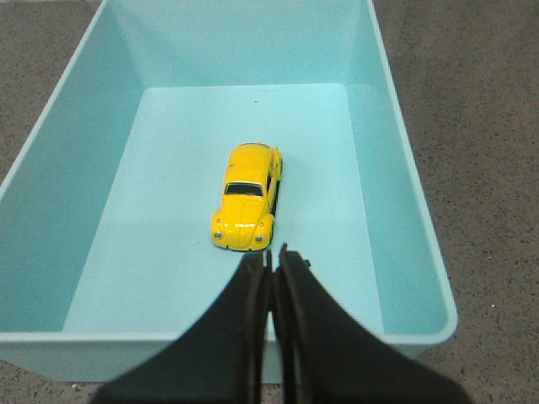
| real length of the yellow beetle | 8.9 centimetres |
| depth to the blue box | 31.8 centimetres |
| grip width for the yellow beetle | 4.4 centimetres |
